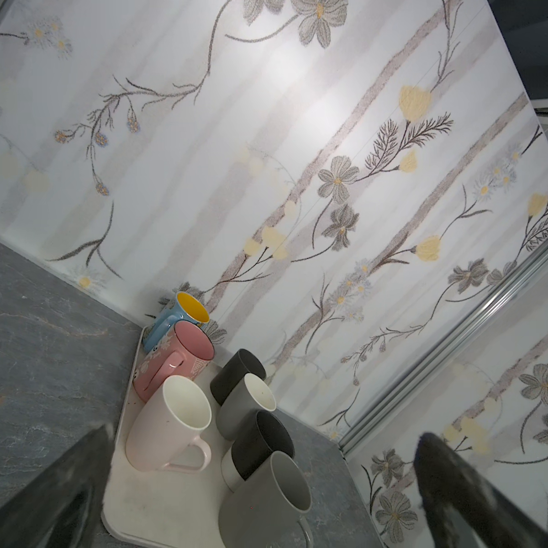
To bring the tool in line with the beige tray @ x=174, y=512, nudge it left.
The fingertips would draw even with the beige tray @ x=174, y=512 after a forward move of 0.167 m.
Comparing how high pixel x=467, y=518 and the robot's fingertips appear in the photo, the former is lower.
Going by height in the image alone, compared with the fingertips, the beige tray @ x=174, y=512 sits lower.
